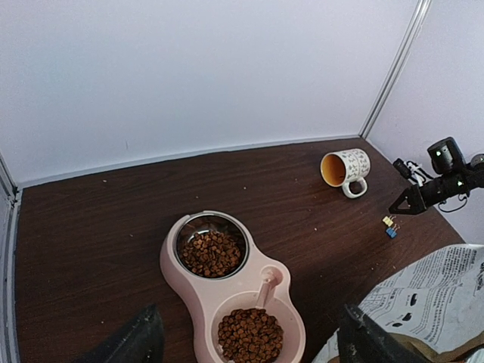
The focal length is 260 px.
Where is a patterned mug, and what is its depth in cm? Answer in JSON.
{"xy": [346, 166], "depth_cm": 58.5}
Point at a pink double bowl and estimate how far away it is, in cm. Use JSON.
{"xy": [259, 283], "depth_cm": 35.3}
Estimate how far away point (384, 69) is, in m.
0.770
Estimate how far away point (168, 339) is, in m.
0.306
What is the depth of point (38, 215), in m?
0.380
